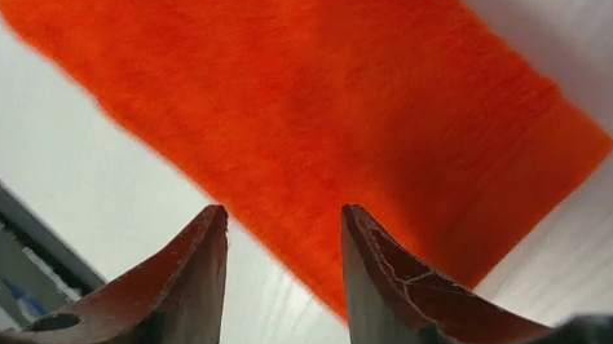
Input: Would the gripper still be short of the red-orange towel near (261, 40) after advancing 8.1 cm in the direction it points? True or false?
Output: false
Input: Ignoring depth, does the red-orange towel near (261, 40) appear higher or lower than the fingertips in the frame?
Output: higher
